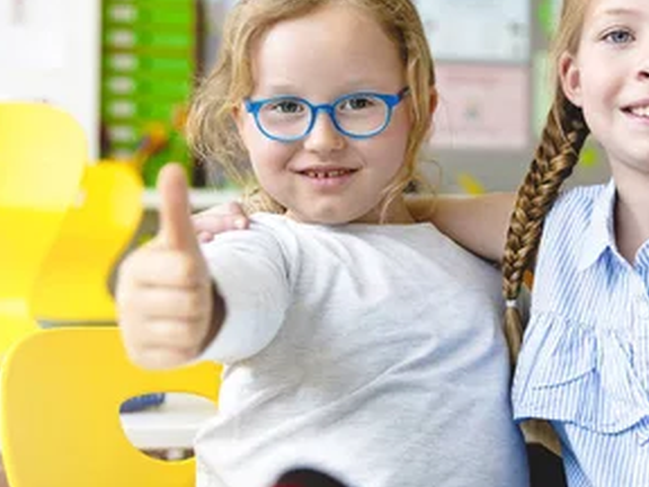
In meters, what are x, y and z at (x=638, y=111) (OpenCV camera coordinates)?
(0.24, -0.10, 0.91)

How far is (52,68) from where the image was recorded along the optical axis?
2.84m

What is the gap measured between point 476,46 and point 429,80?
7.61ft

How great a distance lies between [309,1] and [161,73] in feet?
6.72

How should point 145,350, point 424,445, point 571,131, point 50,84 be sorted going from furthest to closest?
point 50,84 → point 571,131 → point 424,445 → point 145,350

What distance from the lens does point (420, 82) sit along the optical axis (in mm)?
987

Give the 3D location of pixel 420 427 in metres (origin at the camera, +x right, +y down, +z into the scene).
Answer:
(0.07, 0.13, 0.90)

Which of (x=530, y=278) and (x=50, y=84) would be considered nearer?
(x=530, y=278)

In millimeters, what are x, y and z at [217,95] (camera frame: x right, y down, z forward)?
(-87, -121, 1020)

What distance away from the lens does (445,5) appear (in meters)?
3.25

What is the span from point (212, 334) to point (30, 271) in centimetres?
74

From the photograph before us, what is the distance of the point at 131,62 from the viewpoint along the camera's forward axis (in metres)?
2.93

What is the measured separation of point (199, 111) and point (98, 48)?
1854 mm

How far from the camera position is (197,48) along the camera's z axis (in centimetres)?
314

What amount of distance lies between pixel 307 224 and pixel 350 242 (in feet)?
0.15

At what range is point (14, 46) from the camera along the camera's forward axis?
2833 mm

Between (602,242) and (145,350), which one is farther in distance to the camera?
(602,242)

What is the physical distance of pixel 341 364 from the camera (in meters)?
0.90

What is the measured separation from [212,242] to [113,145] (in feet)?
6.91

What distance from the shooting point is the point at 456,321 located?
94cm

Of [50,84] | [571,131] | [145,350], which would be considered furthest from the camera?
[50,84]

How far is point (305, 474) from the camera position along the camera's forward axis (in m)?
0.46

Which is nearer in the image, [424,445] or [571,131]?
[424,445]
